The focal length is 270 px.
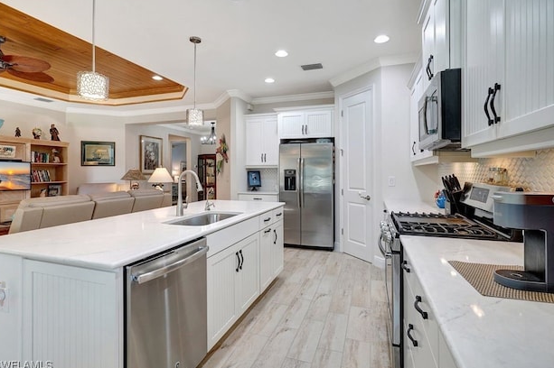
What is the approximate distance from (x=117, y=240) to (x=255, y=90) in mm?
4067

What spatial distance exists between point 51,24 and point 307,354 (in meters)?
3.88

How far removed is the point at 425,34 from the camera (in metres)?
2.14

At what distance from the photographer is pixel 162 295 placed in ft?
4.55

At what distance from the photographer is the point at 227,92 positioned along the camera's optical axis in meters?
5.06

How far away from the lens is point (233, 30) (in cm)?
290

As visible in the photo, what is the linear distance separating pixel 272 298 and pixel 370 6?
2978mm

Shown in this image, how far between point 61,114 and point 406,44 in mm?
6879

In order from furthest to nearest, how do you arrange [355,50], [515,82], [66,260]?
[355,50] → [66,260] → [515,82]

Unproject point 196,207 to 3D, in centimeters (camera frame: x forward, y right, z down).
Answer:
(295, -87, 25)

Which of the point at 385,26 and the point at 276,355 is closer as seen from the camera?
the point at 276,355

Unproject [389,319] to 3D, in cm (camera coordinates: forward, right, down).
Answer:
(231, 96, 116)

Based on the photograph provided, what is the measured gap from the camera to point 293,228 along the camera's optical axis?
4.65 metres

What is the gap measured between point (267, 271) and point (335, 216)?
6.82ft

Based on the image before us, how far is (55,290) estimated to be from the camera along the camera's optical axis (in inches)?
49.4

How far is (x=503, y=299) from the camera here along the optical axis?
0.80 metres

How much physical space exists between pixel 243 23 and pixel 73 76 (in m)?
3.69

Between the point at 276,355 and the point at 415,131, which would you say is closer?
the point at 276,355

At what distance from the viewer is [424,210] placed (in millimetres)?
2628

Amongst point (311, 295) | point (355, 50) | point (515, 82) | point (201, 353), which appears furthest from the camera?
point (355, 50)

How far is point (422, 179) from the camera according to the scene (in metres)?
3.50

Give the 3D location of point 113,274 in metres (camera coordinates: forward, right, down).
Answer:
(1.16, -0.70, 0.39)

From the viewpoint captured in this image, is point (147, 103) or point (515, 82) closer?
point (515, 82)
